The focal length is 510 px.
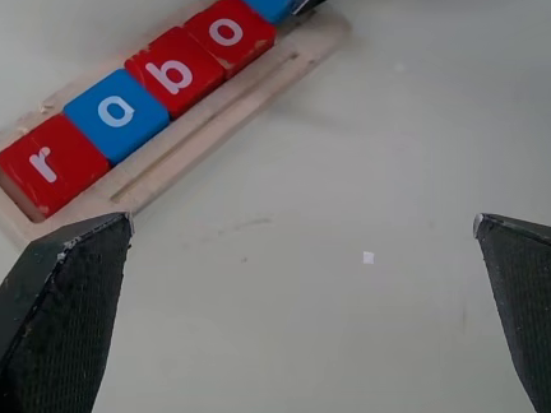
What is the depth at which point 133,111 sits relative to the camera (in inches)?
7.65

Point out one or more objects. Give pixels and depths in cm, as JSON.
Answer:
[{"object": "wooden tray", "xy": [221, 123], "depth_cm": 20.4}]

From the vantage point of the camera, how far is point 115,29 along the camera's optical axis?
0.695 feet

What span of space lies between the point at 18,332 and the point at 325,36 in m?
0.20

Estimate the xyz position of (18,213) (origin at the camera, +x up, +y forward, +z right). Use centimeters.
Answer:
(-0.3, 17.5, -9.1)

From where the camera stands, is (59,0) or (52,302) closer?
(52,302)

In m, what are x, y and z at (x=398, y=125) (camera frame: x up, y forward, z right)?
(0.035, 0.218, 0.053)

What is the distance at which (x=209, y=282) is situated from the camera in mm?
180

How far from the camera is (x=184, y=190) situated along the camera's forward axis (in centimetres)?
19.2

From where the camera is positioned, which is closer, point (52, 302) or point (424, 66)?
point (52, 302)

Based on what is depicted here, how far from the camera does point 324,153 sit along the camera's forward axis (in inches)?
8.18

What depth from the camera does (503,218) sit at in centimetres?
9.4

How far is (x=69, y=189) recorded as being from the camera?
0.18 m

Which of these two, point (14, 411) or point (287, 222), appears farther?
point (287, 222)

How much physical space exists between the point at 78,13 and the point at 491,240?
19.4cm

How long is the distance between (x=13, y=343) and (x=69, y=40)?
180 millimetres

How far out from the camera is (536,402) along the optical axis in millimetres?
83

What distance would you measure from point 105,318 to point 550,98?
0.753 ft
